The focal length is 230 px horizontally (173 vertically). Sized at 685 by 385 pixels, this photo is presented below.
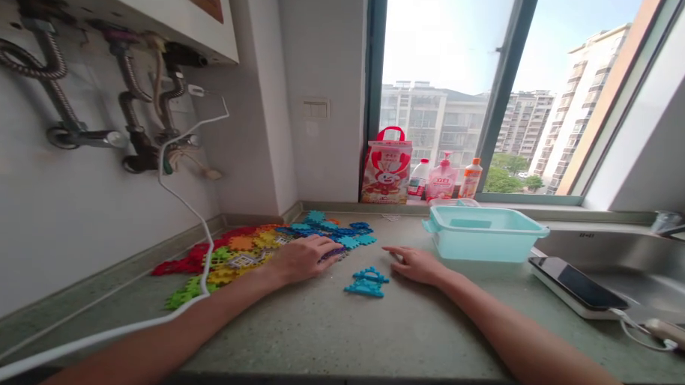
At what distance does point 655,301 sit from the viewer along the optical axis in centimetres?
51.6

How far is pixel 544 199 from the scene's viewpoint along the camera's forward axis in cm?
92.2

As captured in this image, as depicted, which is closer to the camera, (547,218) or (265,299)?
(265,299)

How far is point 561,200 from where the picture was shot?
872 mm

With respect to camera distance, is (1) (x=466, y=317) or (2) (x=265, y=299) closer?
(1) (x=466, y=317)

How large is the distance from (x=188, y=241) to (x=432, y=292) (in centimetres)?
59.6

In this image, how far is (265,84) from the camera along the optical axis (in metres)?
0.602

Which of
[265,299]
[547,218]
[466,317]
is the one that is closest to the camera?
[466,317]

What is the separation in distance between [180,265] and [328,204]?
467 mm

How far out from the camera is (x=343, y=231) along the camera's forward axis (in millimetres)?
662

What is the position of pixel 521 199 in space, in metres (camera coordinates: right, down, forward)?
(0.830, 0.043, 0.960)

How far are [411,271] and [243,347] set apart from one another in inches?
11.54

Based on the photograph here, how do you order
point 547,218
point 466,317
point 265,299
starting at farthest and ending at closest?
point 547,218 → point 265,299 → point 466,317

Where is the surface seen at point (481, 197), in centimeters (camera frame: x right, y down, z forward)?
(68.9, 3.1, 104.8)

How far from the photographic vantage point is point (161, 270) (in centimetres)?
53.3

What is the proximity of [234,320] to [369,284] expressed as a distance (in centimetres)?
21.8

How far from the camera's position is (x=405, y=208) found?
32.05 inches

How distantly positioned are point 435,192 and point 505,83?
51.3 cm

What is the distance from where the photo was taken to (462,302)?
331mm

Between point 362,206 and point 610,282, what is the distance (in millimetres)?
918

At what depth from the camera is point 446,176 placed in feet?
2.625

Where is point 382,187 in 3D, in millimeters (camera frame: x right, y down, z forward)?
(144, -20, 794)
